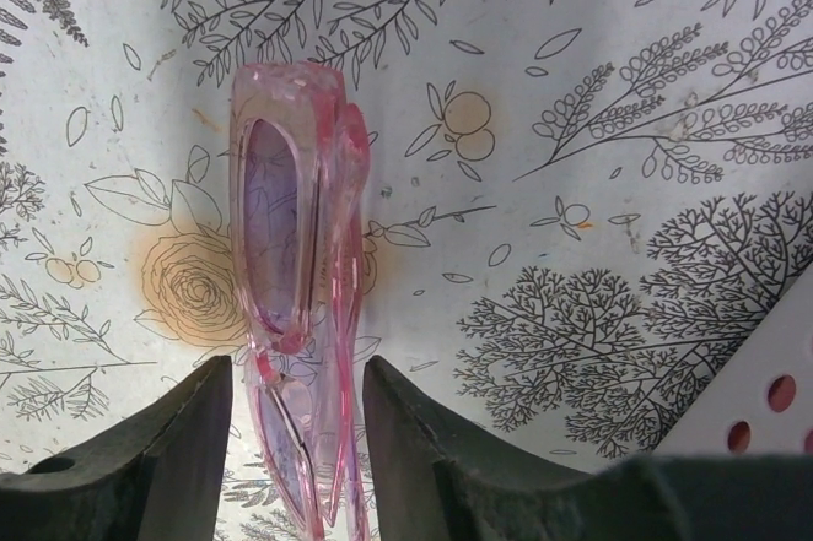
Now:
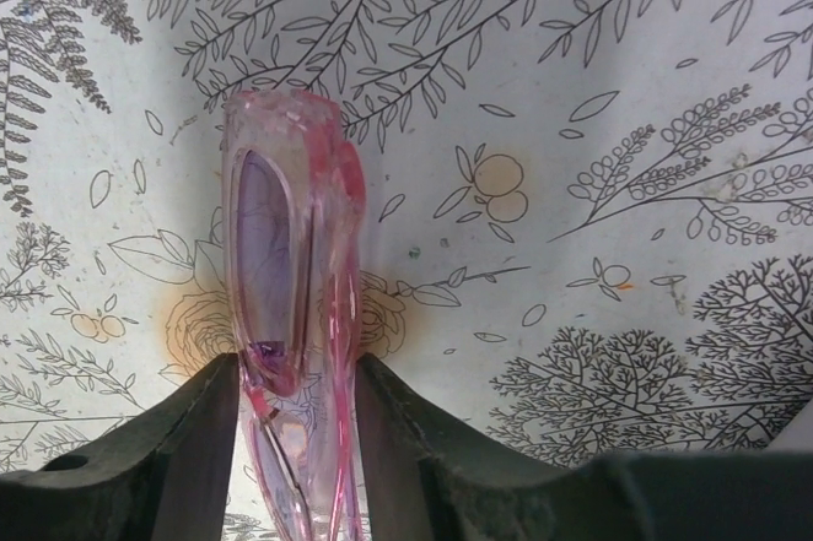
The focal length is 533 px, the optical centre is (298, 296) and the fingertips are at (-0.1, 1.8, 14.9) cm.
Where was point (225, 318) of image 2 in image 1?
[201, 261]
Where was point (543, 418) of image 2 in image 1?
[507, 360]
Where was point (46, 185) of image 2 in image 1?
[21, 122]
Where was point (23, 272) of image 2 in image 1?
out of view
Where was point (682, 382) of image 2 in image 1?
[636, 320]
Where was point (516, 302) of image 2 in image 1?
[483, 242]
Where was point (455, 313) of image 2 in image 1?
[424, 253]
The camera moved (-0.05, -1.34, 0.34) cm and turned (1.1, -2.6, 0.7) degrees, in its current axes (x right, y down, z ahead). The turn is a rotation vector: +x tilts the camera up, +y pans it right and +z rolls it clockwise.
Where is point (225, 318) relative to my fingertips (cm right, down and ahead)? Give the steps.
In image 1: (201, 261)
Lens distortion: small
Without the rotation = (201, 261) rotated by (-1.1, 2.6, -0.7) degrees = (226, 273)
Disparity in y = 273 − 318 = -45 px
Pixels from centre = 273 − 296 = -23 px
Depth = (focal length × move down − pixels from centre × move ahead) ÷ disparity = (533 × (-1.34) − (-23) × 0.34) ÷ (-45) = (-714.22 − (-7.82)) ÷ (-45) = -706.4 ÷ (-45) = 15.7 cm
Right of the camera = (x − centre x) × depth ÷ focal length = (225 − 298) × 15.7 ÷ 533 = -2.2 cm
Down from the camera = (y − centre y) × depth ÷ focal length = (318 − 296) × 15.7 ÷ 533 = 0.6 cm
Offset = (right, down, depth) − fingertips = (-2.2, 0.6, 15.7) − (-0.1, 1.8, 14.9) = (-2.1, -1.2, 0.8) cm
If I closed now, would that point be between the fingertips? maybe
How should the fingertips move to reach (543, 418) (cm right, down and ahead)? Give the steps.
In image 1: (507, 360)
Lens distortion: small
Without the rotation = (507, 360) rotated by (-1.1, 2.6, -0.7) degrees = (537, 369)
Disparity in y = 369 − 418 = -49 px
Pixels from centre = 369 − 296 = 73 px
Depth = (focal length × move down − pixels from centre × move ahead) ÷ disparity = (533 × (-1.34) − 73 × 0.34) ÷ (-49) = (-714.22 − 24.82) ÷ (-49) = -739.04 ÷ (-49) = 15.1 cm
Right of the camera = (x − centre x) × depth ÷ focal length = (543 − 298) × 15.1 ÷ 533 = 6.9 cm
Down from the camera = (y − centre y) × depth ÷ focal length = (418 − 296) × 15.1 ÷ 533 = 3.5 cm
Offset = (right, down, depth) − fingertips = (6.9, 3.5, 15.1) − (-0.1, 1.8, 14.9) = (7.0, 1.7, 0.2) cm
If I closed now, would that point be between the fingertips? no
